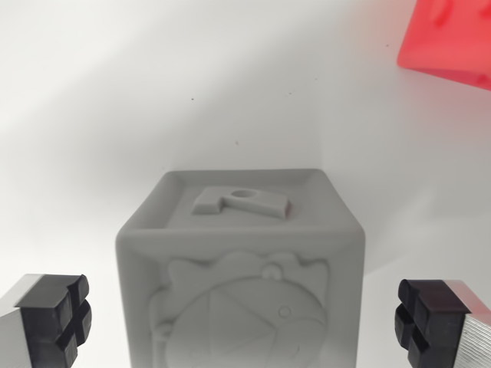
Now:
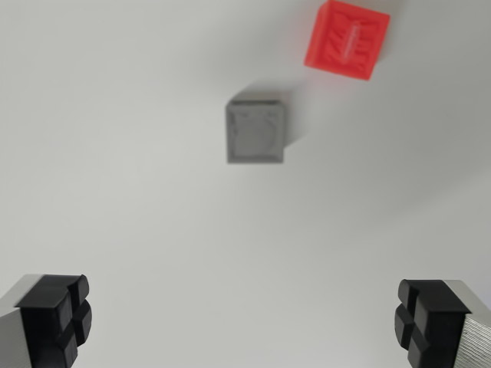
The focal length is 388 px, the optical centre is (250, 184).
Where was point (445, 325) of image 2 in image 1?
on the gripper
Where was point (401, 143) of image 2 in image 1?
out of view
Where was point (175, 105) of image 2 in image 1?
[10, 184]
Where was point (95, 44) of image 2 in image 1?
out of view
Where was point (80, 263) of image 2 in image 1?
out of view
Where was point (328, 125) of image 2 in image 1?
[457, 236]
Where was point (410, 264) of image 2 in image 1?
out of view
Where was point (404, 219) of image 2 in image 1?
out of view
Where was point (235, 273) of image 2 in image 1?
out of view
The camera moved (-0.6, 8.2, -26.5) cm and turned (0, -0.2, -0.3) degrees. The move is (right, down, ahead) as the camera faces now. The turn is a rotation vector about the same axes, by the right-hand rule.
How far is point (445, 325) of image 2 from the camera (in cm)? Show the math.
In image 1: it moves with the camera, so can't triangulate
Depth ≈ 9.4 cm
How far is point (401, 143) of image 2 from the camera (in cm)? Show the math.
In image 1: out of view, so can't triangulate
Depth ≈ 41.3 cm
